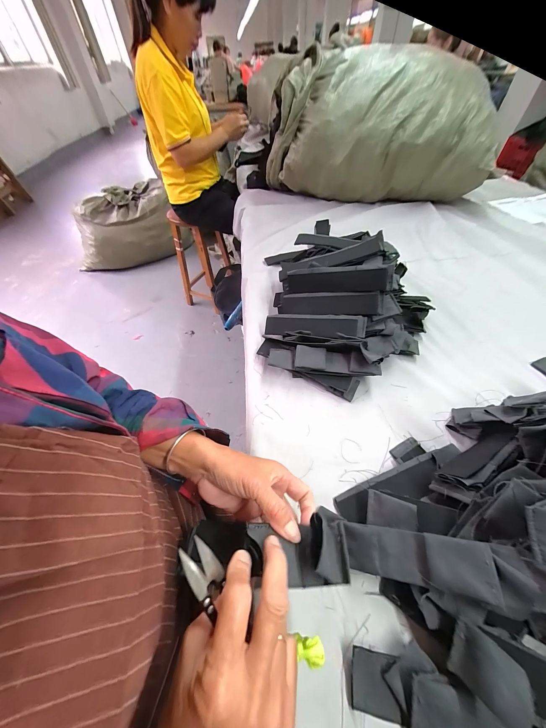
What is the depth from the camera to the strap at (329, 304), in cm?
49.6
